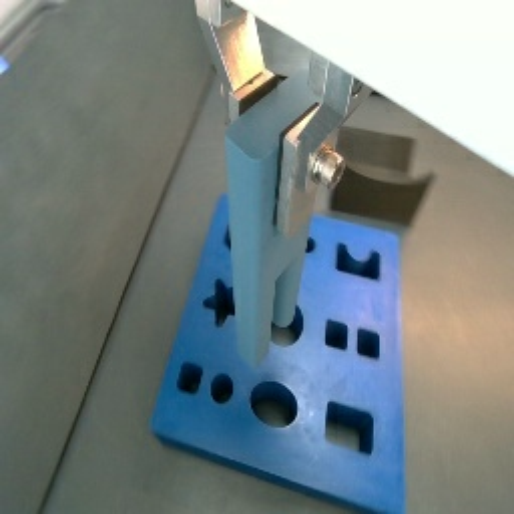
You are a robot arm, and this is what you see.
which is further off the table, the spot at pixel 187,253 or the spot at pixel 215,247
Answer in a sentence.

The one that's higher is the spot at pixel 215,247.

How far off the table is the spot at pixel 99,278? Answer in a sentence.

The spot at pixel 99,278 is 3.3 cm above the table.

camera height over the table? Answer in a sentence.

The camera is 35.5 cm above the table.

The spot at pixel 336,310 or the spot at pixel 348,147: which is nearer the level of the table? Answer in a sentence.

Of the spot at pixel 336,310 and the spot at pixel 348,147, the spot at pixel 348,147 is lower.

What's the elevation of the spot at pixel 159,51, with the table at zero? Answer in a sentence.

Measured up from the table, the spot at pixel 159,51 is at 8.1 cm.

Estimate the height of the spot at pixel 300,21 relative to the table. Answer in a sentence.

The spot at pixel 300,21 is 31.3 cm above the table.

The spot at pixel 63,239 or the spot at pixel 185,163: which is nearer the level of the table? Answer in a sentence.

The one that's lower is the spot at pixel 185,163.

